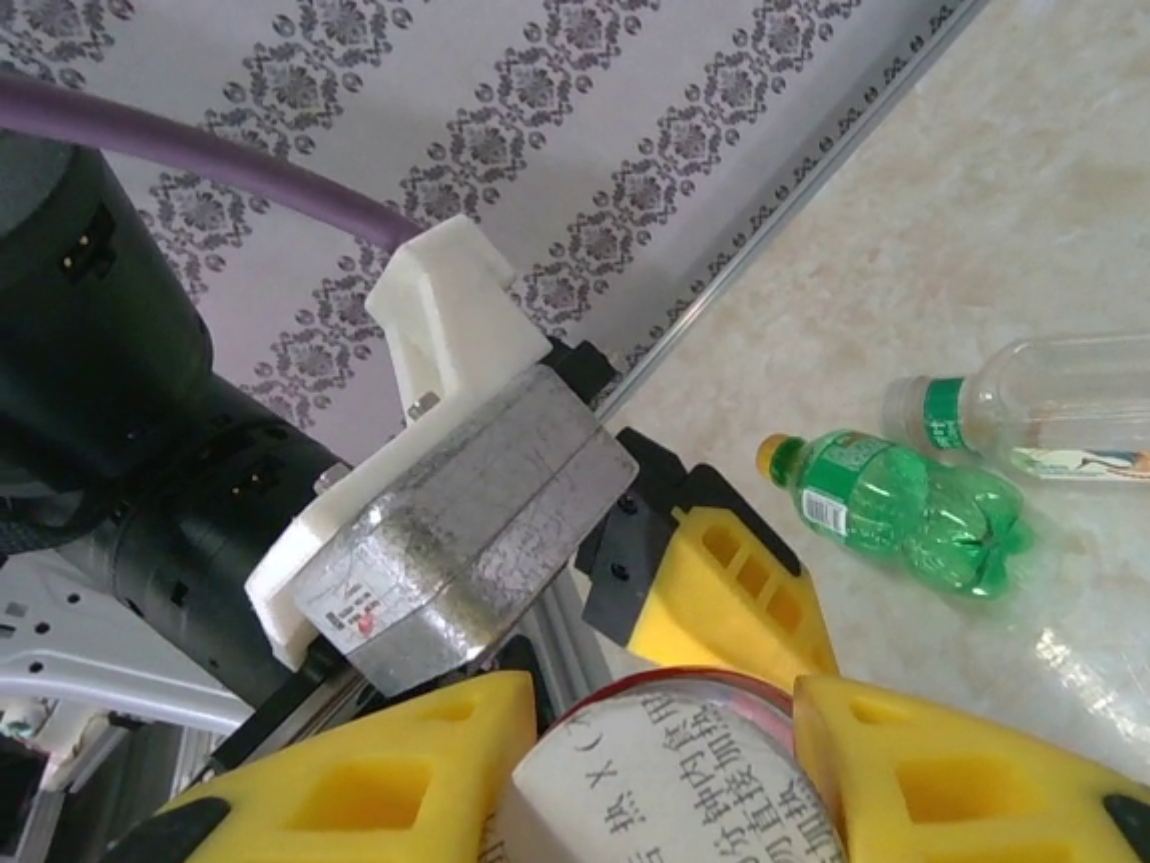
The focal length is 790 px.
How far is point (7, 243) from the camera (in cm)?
11.9
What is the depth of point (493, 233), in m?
0.678
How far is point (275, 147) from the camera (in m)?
0.589
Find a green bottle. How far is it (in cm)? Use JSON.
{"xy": [902, 509], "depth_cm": 37.9}
